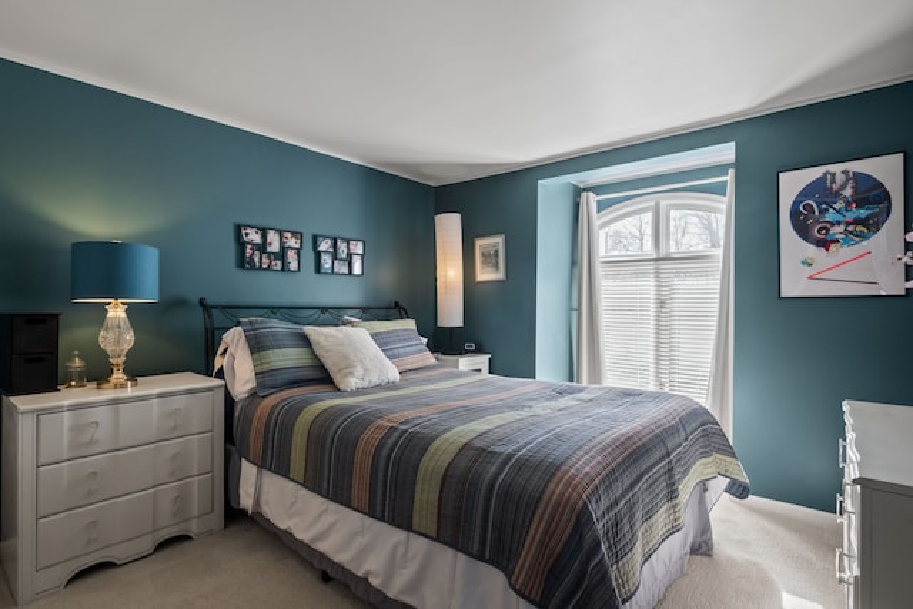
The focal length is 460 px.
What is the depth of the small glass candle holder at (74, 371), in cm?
236.9
